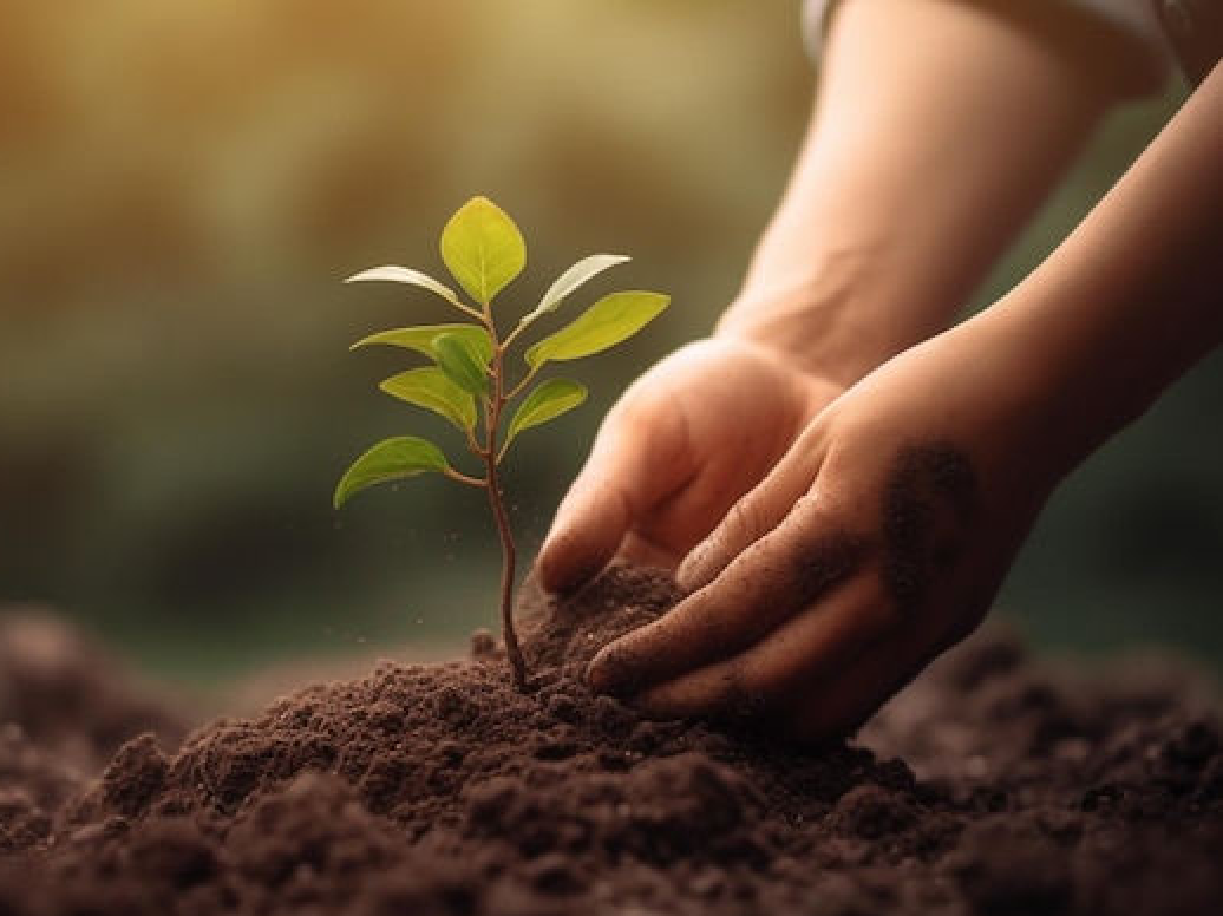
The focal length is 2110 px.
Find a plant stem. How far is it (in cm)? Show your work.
Position in the image: (499, 499)
Edges: (485, 305), (518, 688)
Apparent span = sqrt((518 - 485)^2 + (688 - 305)^2) = 384 px
Real span ≈ 12.2 cm
Depth = focal length * real span / apparent span = 2110 * 12.2 / 384 = 67.0 cm
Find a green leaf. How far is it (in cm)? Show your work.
Position in the image: (430, 341)
Edges: (355, 343), (492, 343)
Apparent span = 492 - 355 = 137 px
Real span ≈ 4.3 cm
Depth = focal length * real span / apparent span = 2110 * 4.3 / 137 = 66.2 cm
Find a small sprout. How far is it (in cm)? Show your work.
Position in the image: (487, 374)
Edges: (515, 227), (515, 685)
Apparent span = 685 - 227 = 458 px
Real span ≈ 14.4 cm
Depth = focal length * real span / apparent span = 2110 * 14.4 / 458 = 66.3 cm
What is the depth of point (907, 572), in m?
0.657
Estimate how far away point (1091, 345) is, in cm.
65.0
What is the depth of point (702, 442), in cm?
78.8
